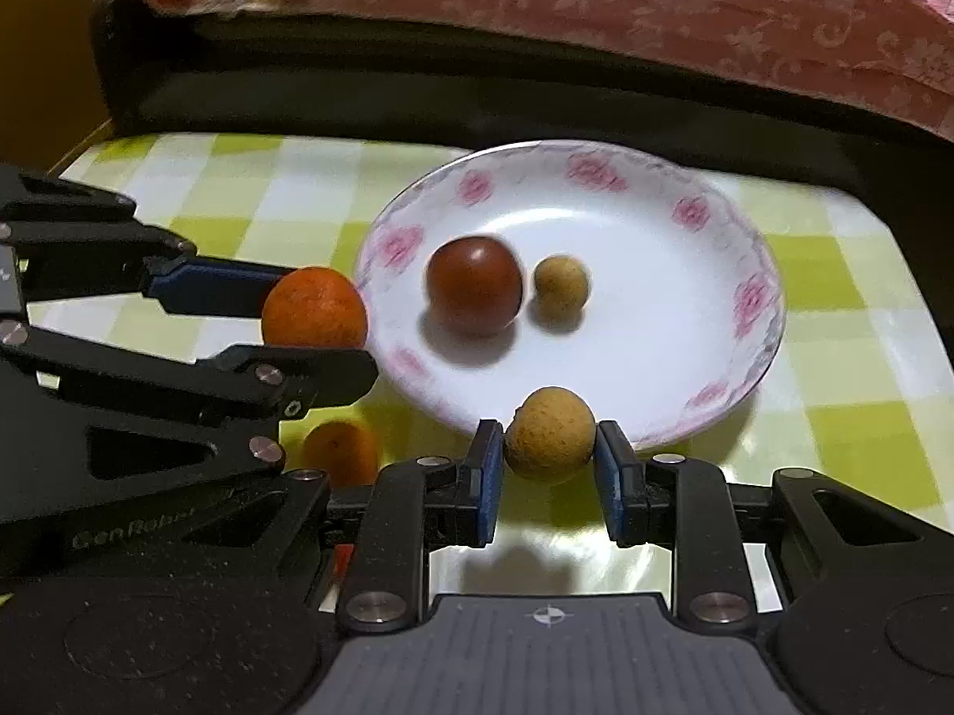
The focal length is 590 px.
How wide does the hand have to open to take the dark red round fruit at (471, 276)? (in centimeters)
The dark red round fruit at (471, 276): about 3.9 centimeters.

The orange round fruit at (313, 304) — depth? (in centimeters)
Depth: 15.9 centimeters.

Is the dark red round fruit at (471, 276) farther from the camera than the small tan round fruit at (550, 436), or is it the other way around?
I think the dark red round fruit.

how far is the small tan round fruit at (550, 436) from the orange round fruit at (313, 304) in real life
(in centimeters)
I'd say 7.8 centimeters.

